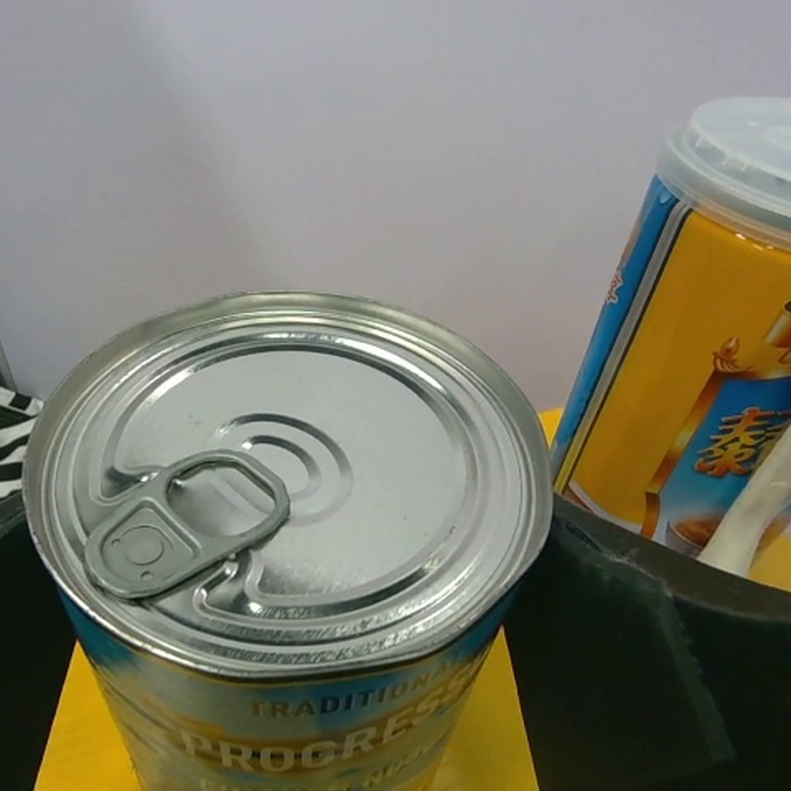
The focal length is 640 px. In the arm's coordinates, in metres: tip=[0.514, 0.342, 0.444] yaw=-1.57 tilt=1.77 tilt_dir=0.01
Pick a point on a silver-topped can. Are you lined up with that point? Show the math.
Silver-topped can: pixel (279, 478)
Going straight down, the gripper lands at: (293, 475)
Offset right in the image ~ -0.002 m
Offset up in the image ~ -0.036 m
Image right, in the arm's axes = (cos(yaw), sin(yaw)) = (cos(-1.57), sin(-1.57)) = (0.001, -1.000)
Image up, in the arm's axes = (-sin(yaw), cos(yaw)) = (1.000, 0.001)
Move = offset right * image right + offset up * image up = -0.002 * (0.001, -1.000) + (-0.036) * (1.000, 0.001) = (-0.036, 0.002) m
Target = tip + move = (0.514, 0.342) + (-0.036, 0.002) = (0.478, 0.344) m
Distance to move = sqrt((-0.036)**2 + 0.002**2) = 0.036 m
Lined up (within 0.02 m)? 0.036 >= 0.02, so no
